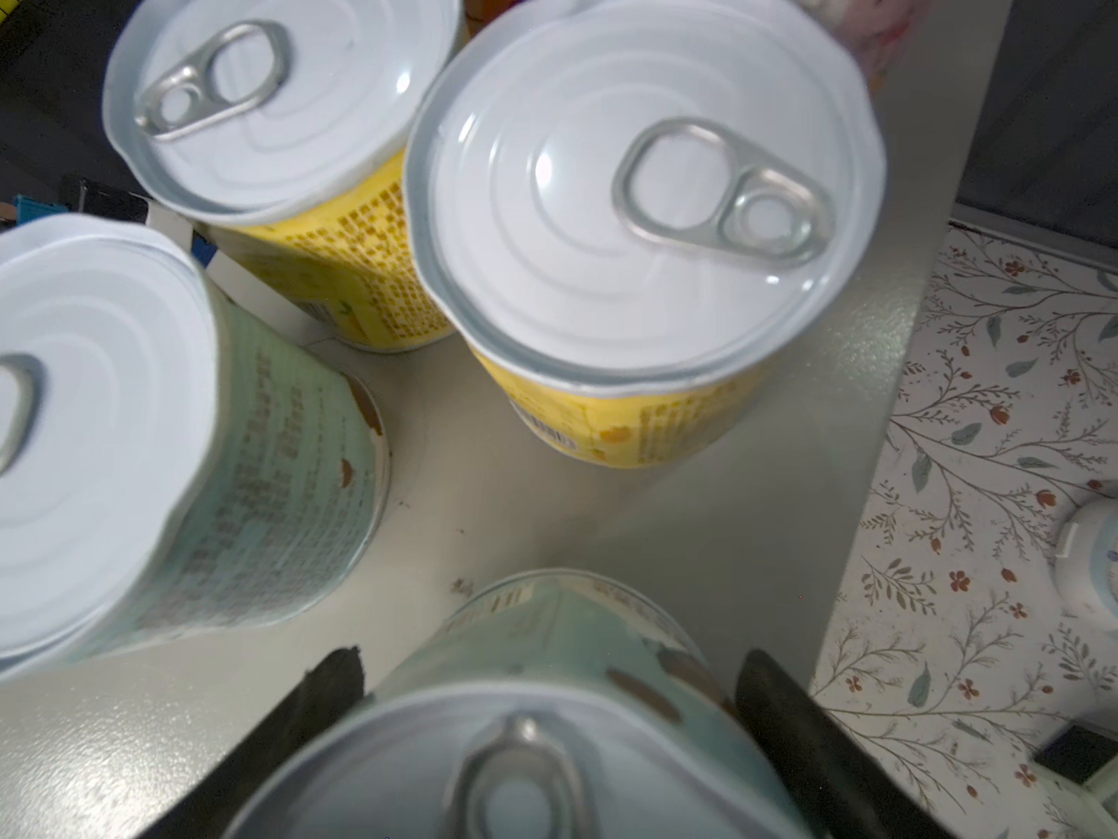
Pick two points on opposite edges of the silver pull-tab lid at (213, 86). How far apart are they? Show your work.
Physical size: about 3.4 cm
Endpoints: (147, 132), (286, 36)
Size in pixels = sqrt((286 - 147)^2 + (132 - 36)^2) = 169 px
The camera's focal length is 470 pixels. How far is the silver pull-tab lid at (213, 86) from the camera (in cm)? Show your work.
Distance = focal length * physical size / size in pixels = 470 * 3.4 / 169 = 9.5 cm
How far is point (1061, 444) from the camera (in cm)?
42.3
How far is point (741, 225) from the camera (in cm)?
7.1
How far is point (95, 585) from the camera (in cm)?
7.2
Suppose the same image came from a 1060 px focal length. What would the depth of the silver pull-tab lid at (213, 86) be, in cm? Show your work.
Distance = focal length * physical size / size in pixels = 1060 * 3.4 / 169 = 21.3 cm
